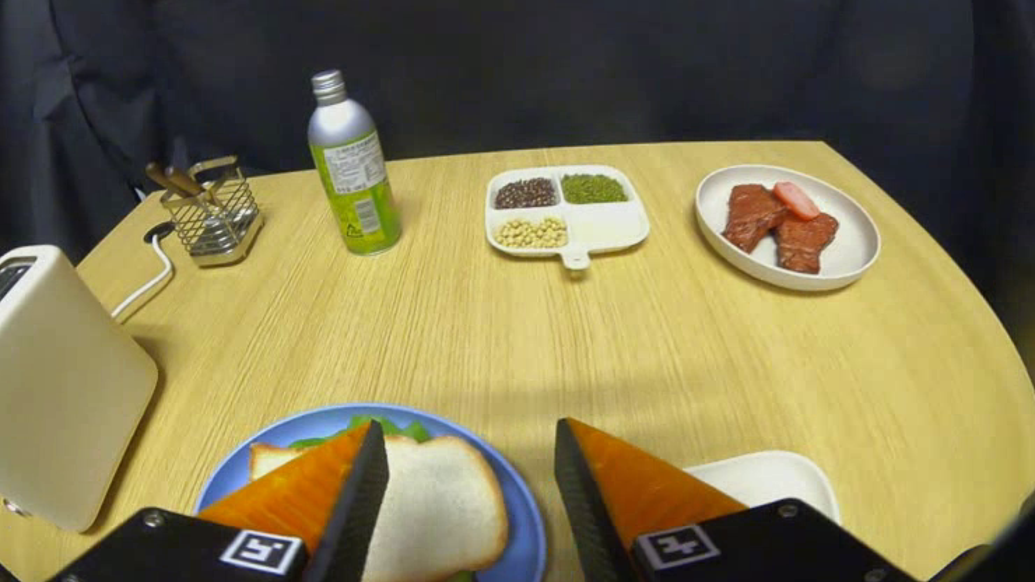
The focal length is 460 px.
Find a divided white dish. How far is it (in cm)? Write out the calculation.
Pixel: (568, 214)
Opposite edges: (486, 221), (648, 215)
Apparent span = √((648 - 486)² + (221 - 215)²) = 162 px
True span ≈ 16.3 cm
Depth = focal length × true span / apparent span = 460 × 16.3 / 162 = 46.3 cm
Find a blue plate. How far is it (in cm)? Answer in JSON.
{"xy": [512, 575], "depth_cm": 17.0}
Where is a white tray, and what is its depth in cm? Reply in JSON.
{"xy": [769, 476], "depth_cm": 19.6}
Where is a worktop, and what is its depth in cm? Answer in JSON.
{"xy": [460, 335], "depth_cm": 34.8}
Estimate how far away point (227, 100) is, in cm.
69.9
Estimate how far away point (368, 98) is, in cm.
66.2
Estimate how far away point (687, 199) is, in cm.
47.4
